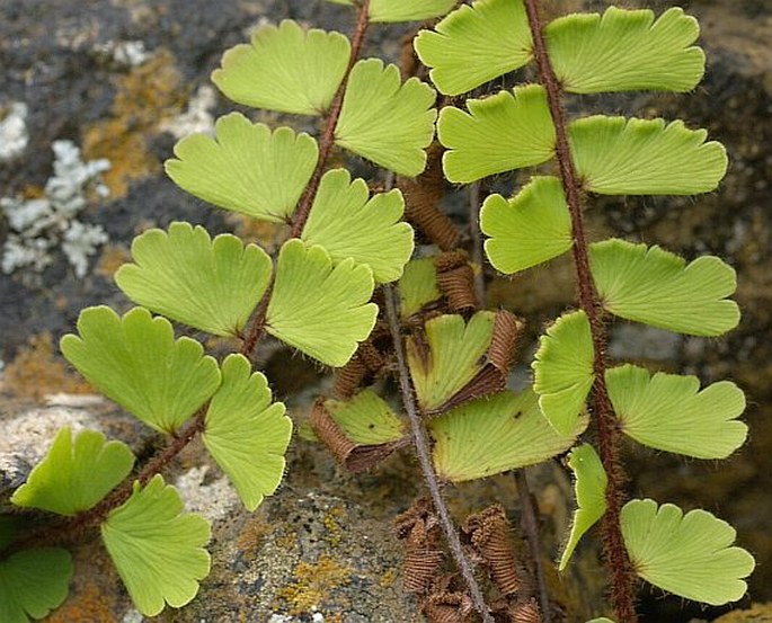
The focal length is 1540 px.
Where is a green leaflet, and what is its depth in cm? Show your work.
Pixel: (626, 51)
Opposite edges: (548, 50), (703, 53)
Apparent span = √((703 − 548)² + (53 − 50)²) = 155 px
Physical span ≈ 1.6 cm
Depth = focal length × physical span ÷ apparent span = 1540 × 1.6 ÷ 155 = 15.9 cm
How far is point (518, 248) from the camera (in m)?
0.15
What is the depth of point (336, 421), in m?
0.16
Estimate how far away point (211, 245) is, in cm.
16.0
